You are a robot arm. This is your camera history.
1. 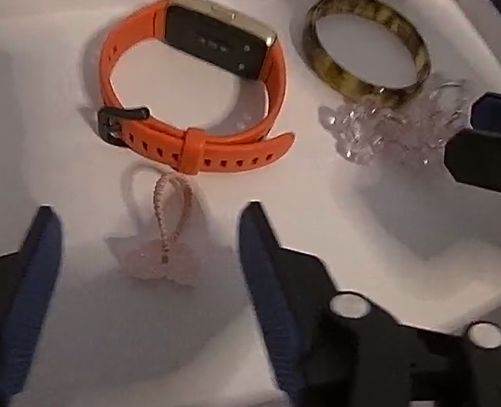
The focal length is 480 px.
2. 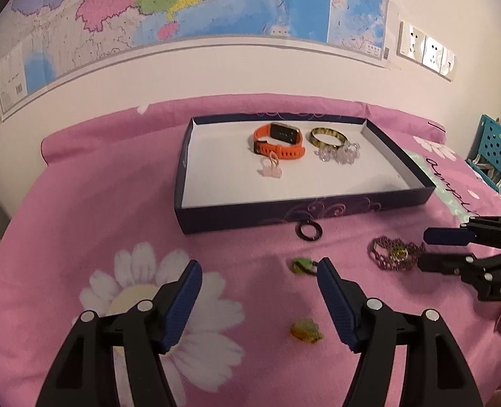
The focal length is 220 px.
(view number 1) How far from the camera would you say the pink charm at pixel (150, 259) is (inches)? Estimated at 5.5 inches.
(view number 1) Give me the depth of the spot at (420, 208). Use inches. The spot at (420, 208) sits about 6.8 inches away.
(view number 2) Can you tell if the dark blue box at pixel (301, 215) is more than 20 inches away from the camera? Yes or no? No.
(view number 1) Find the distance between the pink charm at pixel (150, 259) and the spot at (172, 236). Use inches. It comes to 0.4 inches.
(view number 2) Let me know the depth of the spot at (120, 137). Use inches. Close to 12.8 inches.
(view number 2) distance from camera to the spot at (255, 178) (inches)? Approximately 9.1 inches.
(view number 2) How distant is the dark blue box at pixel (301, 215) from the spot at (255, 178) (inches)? roughly 2.8 inches
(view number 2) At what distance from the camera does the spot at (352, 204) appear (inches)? It's about 7.3 inches away.
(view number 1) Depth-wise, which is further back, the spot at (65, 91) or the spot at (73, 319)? My answer is the spot at (65, 91).
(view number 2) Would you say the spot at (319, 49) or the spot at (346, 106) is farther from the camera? The spot at (346, 106) is further.
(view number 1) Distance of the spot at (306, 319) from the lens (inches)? Approximately 3.4 inches.
